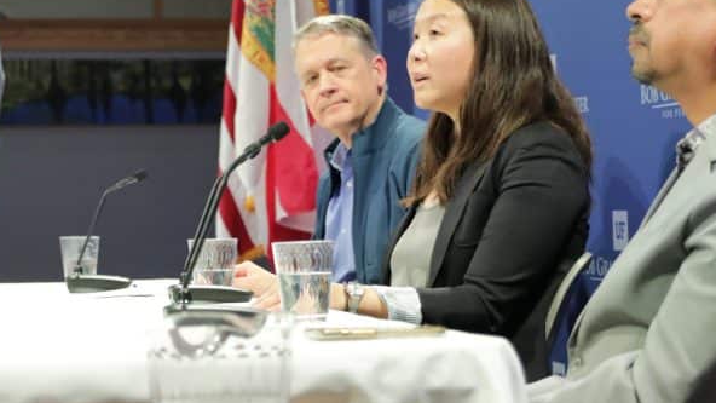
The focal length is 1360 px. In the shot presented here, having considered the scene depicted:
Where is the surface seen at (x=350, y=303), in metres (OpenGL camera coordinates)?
(-0.01, -0.17, -2.23)

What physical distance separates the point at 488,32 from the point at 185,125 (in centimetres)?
561

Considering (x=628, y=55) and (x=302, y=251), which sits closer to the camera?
(x=302, y=251)

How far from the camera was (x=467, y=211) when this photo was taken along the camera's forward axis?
2591mm

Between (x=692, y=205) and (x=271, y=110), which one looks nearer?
(x=692, y=205)

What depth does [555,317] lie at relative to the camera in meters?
2.37

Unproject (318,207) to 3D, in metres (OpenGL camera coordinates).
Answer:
(-0.10, -0.02, -3.46)

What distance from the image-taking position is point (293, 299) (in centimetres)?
183

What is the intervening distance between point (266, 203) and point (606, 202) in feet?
5.81

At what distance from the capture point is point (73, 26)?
7972mm

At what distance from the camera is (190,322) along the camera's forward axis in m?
1.25

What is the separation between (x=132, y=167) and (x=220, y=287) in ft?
19.7

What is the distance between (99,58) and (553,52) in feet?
15.8

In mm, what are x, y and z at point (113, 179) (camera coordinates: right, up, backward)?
(-1441, 128, -7994)

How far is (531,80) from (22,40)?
226 inches

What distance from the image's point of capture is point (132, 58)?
8.07 meters

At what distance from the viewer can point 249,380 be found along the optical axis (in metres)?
1.29

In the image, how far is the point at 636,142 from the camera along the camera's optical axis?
322cm

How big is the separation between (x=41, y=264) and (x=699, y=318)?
6.69 metres

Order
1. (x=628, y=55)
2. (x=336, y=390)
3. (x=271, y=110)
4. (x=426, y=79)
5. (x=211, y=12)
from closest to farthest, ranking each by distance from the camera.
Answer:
1. (x=336, y=390)
2. (x=426, y=79)
3. (x=628, y=55)
4. (x=271, y=110)
5. (x=211, y=12)

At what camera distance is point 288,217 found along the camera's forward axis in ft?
15.8

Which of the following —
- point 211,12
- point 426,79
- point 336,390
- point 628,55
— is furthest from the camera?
point 211,12

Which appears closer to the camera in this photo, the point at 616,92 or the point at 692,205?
the point at 692,205
